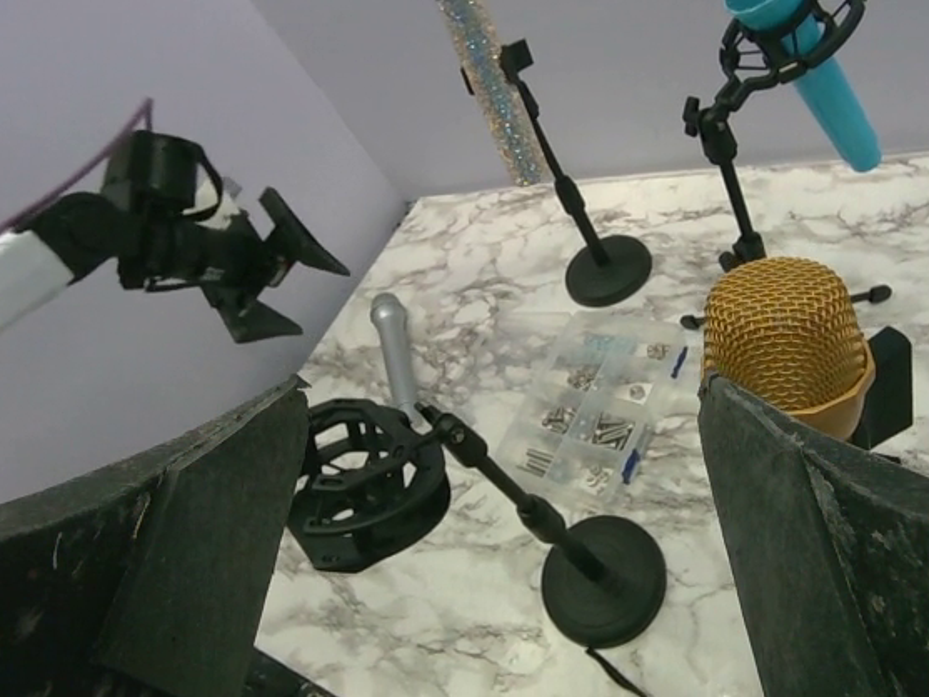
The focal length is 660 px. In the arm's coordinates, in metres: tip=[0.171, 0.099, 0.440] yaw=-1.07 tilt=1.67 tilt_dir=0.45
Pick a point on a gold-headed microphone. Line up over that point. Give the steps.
Gold-headed microphone: at (784, 337)
Where the gripper would land: below the image
Gap right in the image ≈ 0.065 m
Gap up in the image ≈ 0.026 m
Image right, in the arm's axes = (cos(yaw), sin(yaw)) = (cos(-1.07), sin(-1.07)) = (0.480, -0.877)
Image up, in the arm's axes = (-sin(yaw), cos(yaw)) = (0.877, 0.480)
Move = gap right × image right + gap up × image up = 0.065 × (0.480, -0.877) + 0.026 × (0.877, 0.480) = (0.054, -0.045) m
Goal = tip + move = (0.171, 0.099) + (0.054, -0.045) = (0.225, 0.054) m
Length of the move = √(0.054² + (-0.045)²) = 0.070 m
Lined up to begin with (within 0.02 m)? 0.070 ≥ 0.02, so no
